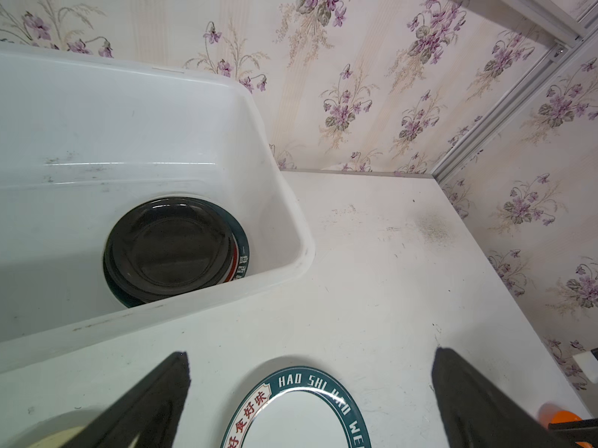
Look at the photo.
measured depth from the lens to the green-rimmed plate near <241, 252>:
38 cm
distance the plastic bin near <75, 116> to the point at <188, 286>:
25 cm
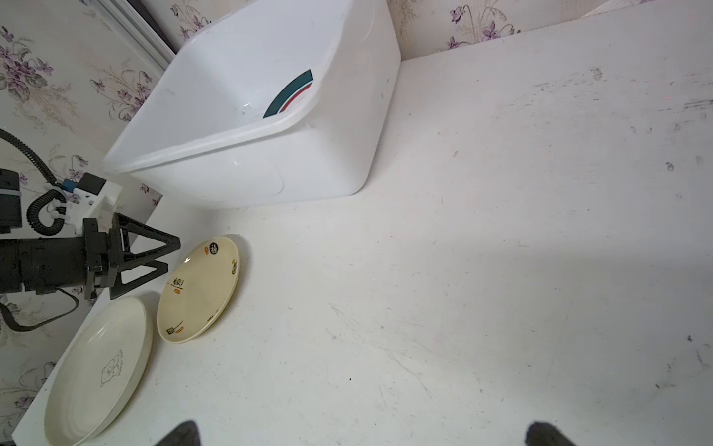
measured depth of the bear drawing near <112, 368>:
49 cm
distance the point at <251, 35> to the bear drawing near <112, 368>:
56 cm
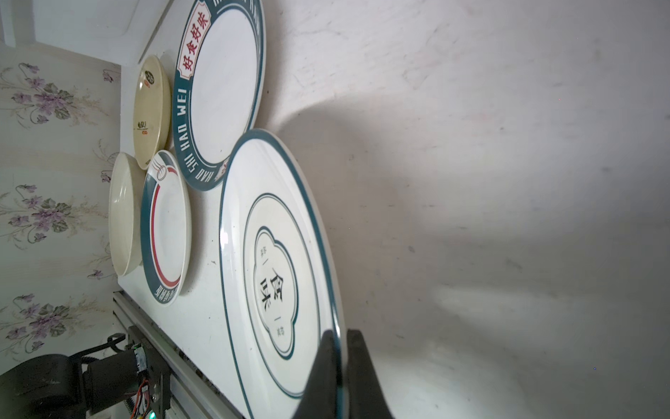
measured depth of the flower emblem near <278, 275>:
16 cm
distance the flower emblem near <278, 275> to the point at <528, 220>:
13 cm
